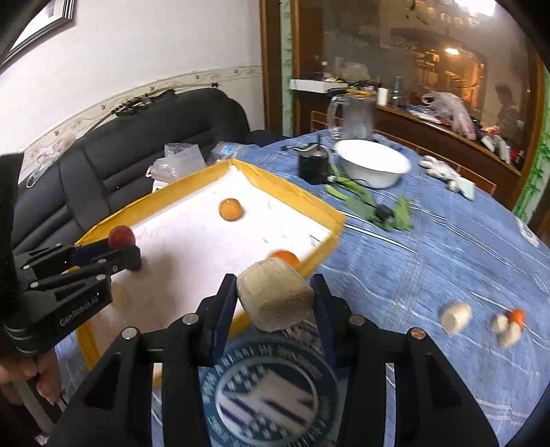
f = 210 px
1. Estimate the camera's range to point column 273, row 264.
Depth: 110 millimetres.
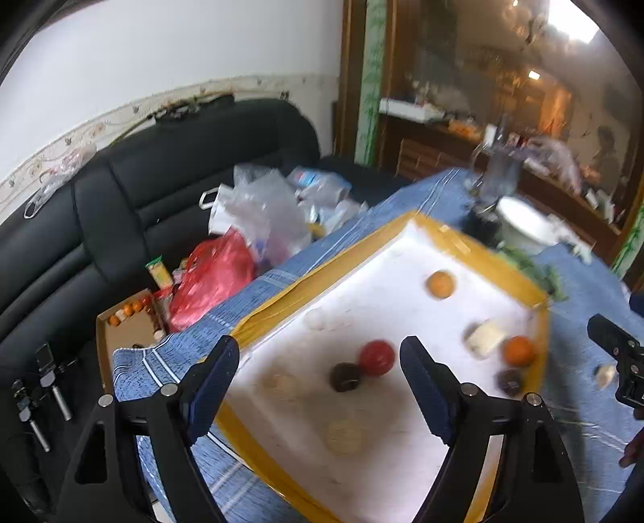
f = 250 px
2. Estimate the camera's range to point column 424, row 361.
Depth: 87 millimetres.
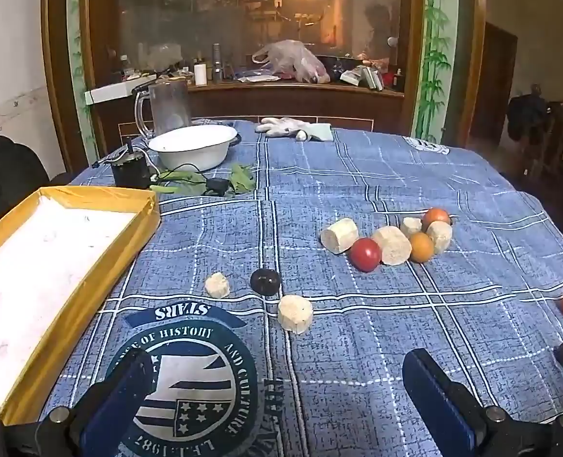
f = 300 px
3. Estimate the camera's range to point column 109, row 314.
Depth: 228 millimetres.
